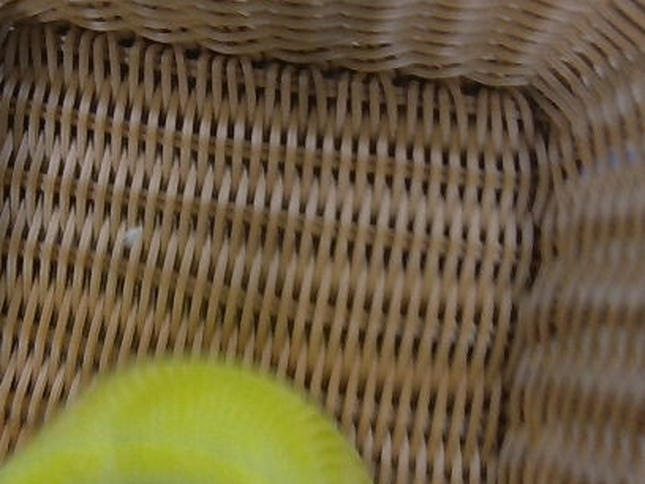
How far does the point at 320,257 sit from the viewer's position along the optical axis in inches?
8.88

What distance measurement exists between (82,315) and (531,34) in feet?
0.507

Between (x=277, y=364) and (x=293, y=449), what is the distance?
36 millimetres

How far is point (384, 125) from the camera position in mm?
226

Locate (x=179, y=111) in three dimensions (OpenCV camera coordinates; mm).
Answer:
(-45, -41, 227)

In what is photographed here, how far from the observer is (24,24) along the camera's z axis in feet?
0.737

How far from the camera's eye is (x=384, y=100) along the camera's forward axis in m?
0.225

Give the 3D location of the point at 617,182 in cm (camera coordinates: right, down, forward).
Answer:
(7.7, -1.6, 19.9)

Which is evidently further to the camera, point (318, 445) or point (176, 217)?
point (176, 217)

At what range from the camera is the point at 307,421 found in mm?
215

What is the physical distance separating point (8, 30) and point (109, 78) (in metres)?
0.036

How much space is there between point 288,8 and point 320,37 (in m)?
0.015

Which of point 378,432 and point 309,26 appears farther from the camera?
point 378,432

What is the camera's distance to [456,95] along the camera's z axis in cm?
22.4

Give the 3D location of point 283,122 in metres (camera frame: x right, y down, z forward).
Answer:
(-0.012, -0.037, 0.225)

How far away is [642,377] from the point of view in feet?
0.599

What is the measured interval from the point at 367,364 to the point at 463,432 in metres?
0.035

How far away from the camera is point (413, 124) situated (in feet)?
0.737

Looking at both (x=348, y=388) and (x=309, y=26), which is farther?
(x=348, y=388)

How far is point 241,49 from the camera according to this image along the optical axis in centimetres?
22.0

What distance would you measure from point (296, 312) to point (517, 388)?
0.069 metres
